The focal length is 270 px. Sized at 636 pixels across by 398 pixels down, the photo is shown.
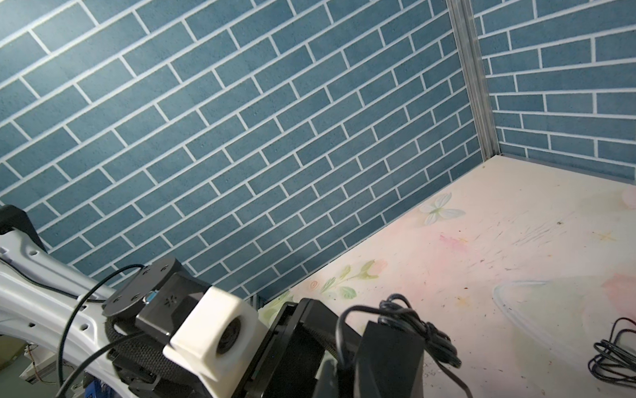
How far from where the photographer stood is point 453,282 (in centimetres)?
42.5

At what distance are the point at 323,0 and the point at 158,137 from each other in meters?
0.41

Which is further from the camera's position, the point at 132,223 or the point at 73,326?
the point at 132,223

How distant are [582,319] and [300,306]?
349 millimetres

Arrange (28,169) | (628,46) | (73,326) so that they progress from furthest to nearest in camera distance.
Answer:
1. (28,169)
2. (628,46)
3. (73,326)

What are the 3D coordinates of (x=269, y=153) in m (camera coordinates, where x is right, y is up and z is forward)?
(-0.105, 0.092, 0.625)

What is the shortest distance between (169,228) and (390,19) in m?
0.65

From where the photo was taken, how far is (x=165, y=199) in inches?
24.27

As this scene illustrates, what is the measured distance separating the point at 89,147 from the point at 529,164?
90.7 centimetres

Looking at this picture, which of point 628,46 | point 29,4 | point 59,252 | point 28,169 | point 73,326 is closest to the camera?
point 73,326

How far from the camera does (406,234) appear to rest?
591 millimetres

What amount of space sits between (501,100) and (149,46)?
29.30 inches

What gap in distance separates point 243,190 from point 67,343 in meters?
0.39

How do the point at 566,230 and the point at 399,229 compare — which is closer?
the point at 566,230

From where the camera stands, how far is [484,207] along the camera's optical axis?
53.1cm

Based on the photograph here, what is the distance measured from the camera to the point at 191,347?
0.13 meters

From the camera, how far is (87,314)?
0.893ft

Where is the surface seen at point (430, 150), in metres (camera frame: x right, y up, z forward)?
(0.300, 0.117, 0.694)

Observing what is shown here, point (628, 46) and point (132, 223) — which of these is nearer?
point (628, 46)

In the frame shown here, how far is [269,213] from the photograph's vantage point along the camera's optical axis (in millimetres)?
666

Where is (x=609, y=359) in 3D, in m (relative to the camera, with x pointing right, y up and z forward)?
(0.301, -0.154, 0.238)

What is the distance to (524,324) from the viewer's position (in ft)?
1.04

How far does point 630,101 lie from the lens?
1.253 feet
